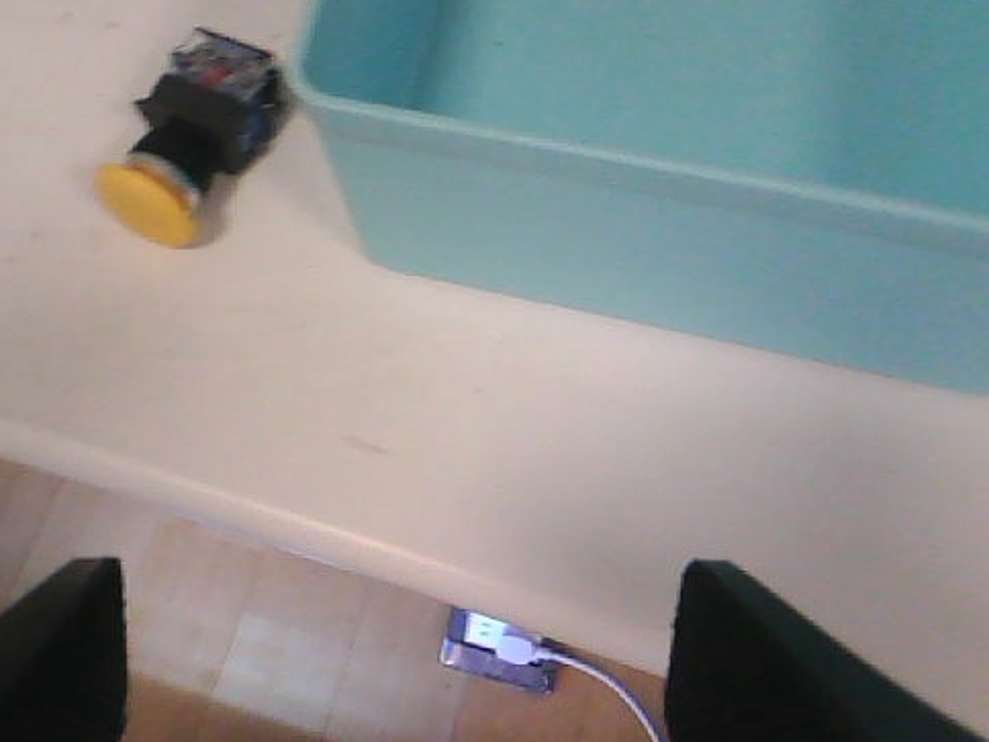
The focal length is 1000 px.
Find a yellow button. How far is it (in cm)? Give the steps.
Location: (148, 203)
Edges: (103, 168), (193, 238)
Span in the image = sqrt((193 - 103)^2 + (238 - 168)^2) = 114 px
Real span ≈ 3.8 cm
Depth = focal length * real span / span in the image = 1000 * 3.8 / 114 = 33.3 cm
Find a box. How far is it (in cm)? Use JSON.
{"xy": [765, 135], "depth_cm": 37.0}
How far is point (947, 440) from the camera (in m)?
0.329
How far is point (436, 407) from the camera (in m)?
0.342
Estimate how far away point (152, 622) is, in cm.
104.9
